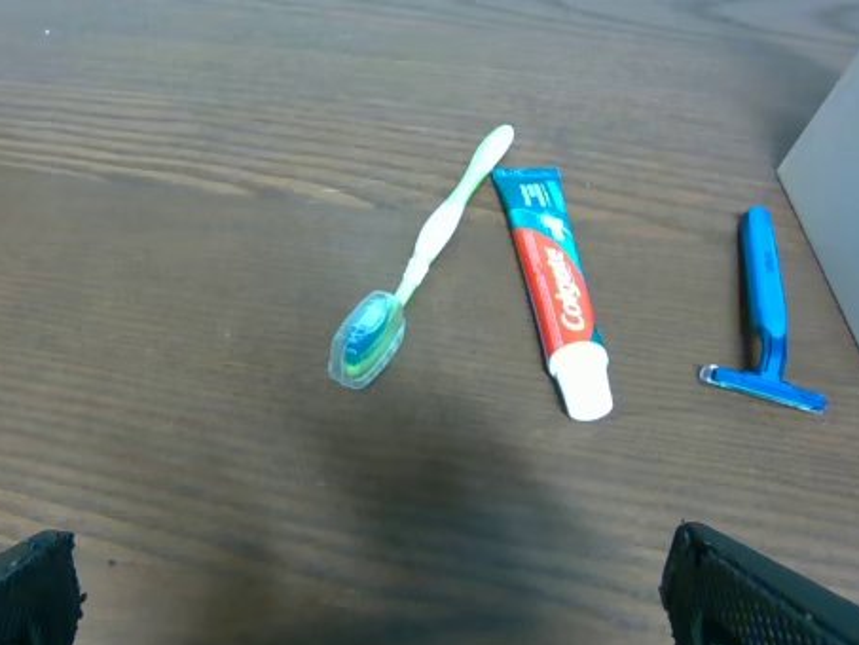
<question>The tube located at (530, 186): how far in front of the fingers, along the direction the hand points, in centimeters?</question>
<answer>Around 23.3 centimetres forward.</answer>
<question>From the tips of the fingers, how far forward along the approach axis is the toothbrush located at (368, 338), in centimeters?</question>
<answer>Approximately 14.0 centimetres.</answer>
<question>For alignment with the tube located at (530, 186), how should the TCP move across and up or down in its own frame, in centimeters?</question>
<answer>8.4 centimetres right and 0.8 centimetres up.</answer>
<question>How far back from the lens is the blue Gillette razor located at (761, 382), in centimeters?</question>
<answer>23.4 centimetres from the camera.</answer>
<question>If I wanted my jaws lined up with the blue Gillette razor located at (761, 382), how far would I slide sideways, in centimeters?</question>
<answer>That's 15.5 centimetres right.</answer>
<question>What's the left-right separation from the fingertips to the toothbrush located at (368, 338), in centimeters?</question>
<answer>Approximately 0.4 centimetres right.</answer>
